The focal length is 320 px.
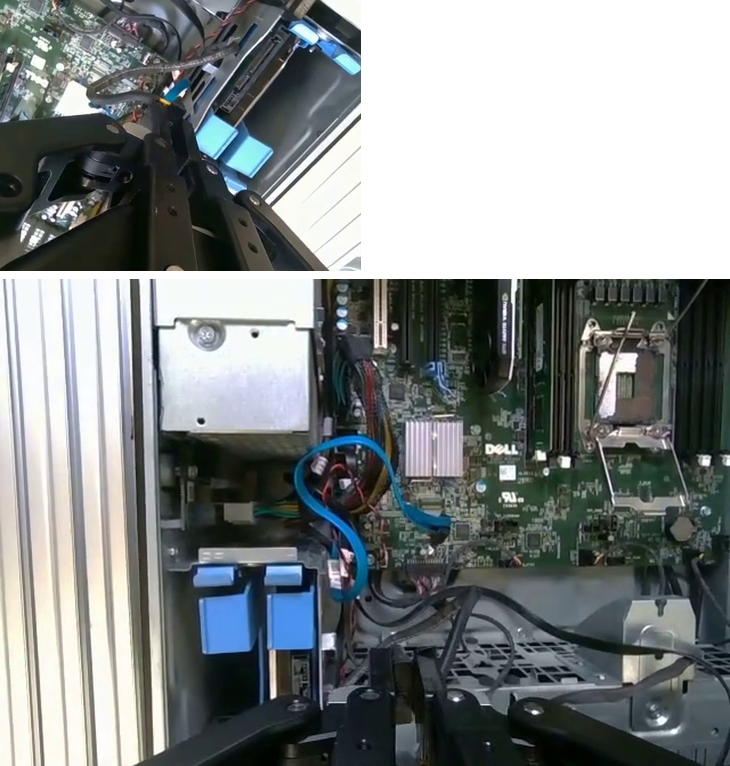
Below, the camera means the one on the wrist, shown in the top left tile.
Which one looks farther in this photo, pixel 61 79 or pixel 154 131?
pixel 61 79

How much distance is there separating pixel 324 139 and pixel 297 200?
255 millimetres

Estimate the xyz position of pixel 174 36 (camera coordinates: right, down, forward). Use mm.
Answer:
(-7, -100, 317)

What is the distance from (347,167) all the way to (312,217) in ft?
0.283

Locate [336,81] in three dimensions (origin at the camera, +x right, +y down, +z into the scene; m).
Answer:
(0.108, -0.038, 0.226)

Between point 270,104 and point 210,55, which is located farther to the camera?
point 270,104

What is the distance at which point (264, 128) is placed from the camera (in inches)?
10.93

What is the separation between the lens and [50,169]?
8.9 centimetres

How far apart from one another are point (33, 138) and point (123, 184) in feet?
0.122

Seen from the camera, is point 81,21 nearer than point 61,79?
Yes

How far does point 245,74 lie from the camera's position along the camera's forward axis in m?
0.197

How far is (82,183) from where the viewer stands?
0.103 meters

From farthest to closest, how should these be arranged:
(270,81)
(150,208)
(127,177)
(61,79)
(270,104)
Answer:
(61,79) → (270,104) → (270,81) → (127,177) → (150,208)

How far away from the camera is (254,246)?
8.7cm

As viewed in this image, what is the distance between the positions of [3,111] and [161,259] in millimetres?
339

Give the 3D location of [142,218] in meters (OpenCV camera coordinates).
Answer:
(-0.010, 0.022, 0.081)

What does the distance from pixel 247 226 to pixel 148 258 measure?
0.125ft

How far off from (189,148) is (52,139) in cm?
6.3

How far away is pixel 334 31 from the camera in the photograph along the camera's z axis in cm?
18.0

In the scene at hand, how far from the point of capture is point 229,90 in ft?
0.665

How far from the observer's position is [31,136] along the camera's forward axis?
0.276 feet

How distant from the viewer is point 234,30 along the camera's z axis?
0.786 feet

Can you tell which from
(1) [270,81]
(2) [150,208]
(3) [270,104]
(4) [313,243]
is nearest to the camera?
(2) [150,208]
